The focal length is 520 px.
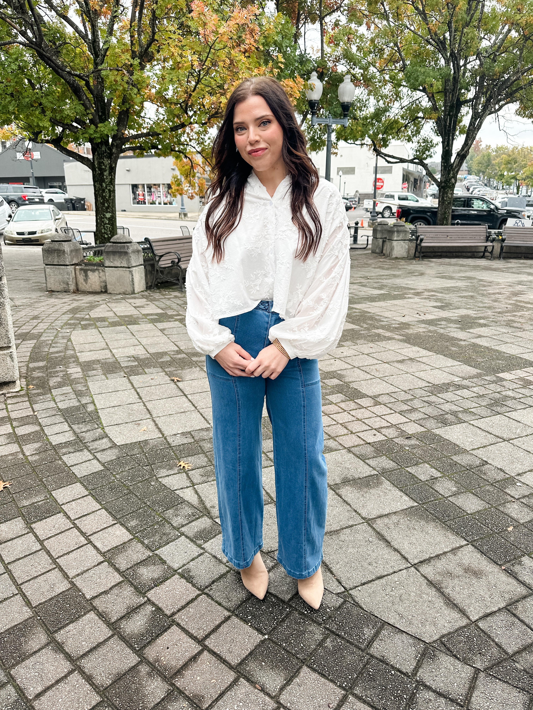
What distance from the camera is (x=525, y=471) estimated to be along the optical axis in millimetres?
3441

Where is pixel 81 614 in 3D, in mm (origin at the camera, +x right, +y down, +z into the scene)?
(-805, 1131, 2285)

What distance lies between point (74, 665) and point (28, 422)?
250 cm

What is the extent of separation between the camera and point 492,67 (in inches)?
560

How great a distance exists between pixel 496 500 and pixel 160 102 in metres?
9.62

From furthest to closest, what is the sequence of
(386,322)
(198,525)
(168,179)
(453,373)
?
(168,179), (386,322), (453,373), (198,525)

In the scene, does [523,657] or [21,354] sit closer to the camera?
[523,657]

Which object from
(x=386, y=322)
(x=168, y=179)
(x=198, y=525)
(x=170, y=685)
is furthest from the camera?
(x=168, y=179)

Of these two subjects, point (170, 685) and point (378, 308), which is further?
point (378, 308)

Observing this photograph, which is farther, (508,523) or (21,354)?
(21,354)

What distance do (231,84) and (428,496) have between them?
8.80 metres

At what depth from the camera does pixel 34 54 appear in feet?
32.7

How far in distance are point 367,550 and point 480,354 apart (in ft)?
12.9

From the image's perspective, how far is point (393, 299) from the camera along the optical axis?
908cm

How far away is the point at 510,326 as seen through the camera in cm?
726

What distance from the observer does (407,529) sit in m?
2.85

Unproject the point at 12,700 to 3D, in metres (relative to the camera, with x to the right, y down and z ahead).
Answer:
(-0.92, 1.25, 1.89)

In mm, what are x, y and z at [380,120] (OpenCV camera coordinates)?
(3531, -7232, 16188)

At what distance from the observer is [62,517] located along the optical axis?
9.71ft

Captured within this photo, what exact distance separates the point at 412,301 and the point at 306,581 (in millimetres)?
7213

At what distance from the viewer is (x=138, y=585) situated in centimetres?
245

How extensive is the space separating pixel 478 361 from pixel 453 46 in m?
11.9

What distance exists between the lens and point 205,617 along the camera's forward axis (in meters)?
2.25
